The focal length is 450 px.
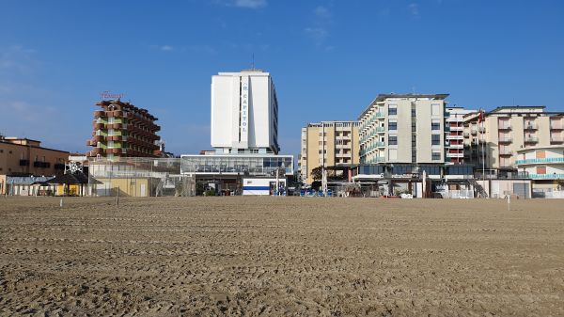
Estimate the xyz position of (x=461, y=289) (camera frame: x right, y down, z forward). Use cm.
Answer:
(281, 205, 712)

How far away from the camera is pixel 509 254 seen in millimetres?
10617

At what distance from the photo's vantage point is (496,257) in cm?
1020

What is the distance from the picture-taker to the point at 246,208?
95.7 feet

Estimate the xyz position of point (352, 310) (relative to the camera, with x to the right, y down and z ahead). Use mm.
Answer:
(917, 1994, 5930)

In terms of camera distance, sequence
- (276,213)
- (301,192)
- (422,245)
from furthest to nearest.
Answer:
(301,192)
(276,213)
(422,245)

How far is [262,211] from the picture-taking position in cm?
2642

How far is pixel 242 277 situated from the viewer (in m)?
7.84

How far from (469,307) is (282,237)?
7.88m

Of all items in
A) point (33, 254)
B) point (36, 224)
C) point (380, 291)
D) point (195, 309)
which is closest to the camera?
point (195, 309)

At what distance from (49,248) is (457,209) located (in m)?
25.8

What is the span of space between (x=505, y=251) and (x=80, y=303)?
31.4ft

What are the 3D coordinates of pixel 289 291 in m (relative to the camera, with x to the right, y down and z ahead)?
(0.12, 2.01, 6.88)

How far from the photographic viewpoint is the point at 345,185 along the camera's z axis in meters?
74.9

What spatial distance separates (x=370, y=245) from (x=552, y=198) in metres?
58.2

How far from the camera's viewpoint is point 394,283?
24.5ft

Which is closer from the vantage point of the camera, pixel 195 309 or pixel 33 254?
pixel 195 309

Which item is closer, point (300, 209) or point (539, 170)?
point (300, 209)

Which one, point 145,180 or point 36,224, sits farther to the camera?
point 145,180

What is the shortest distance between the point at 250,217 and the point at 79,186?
150ft

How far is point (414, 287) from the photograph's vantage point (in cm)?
720

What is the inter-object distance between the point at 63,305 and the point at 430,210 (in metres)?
25.9

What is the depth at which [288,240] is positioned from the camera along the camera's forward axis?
12961mm
